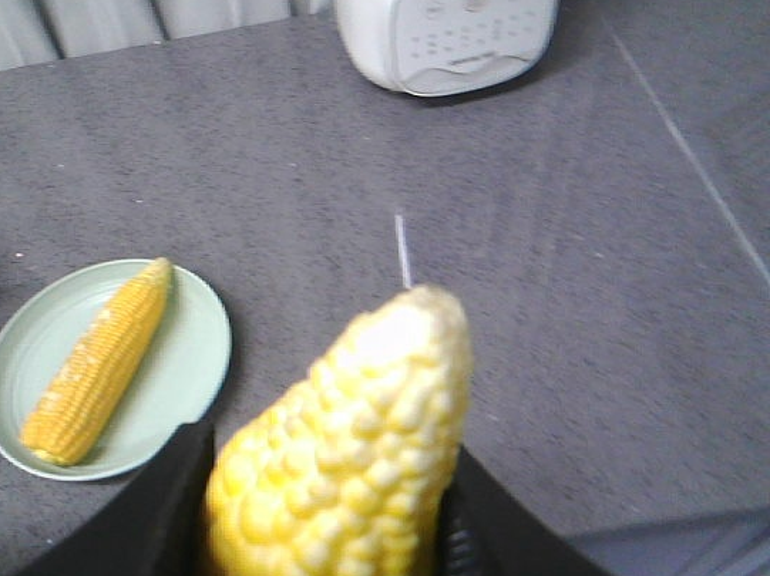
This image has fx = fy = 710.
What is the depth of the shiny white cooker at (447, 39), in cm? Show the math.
Physical size ≈ 19.8 cm
Endpoints: (342, 39), (551, 39)
Size in pixels = 551 - 342 = 209 px
Depth = focal length · physical size / size in pixels = 710 · 19.8 / 209 = 67.3 cm
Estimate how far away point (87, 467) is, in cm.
49.3
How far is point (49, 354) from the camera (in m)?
0.560
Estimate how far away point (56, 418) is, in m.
0.491
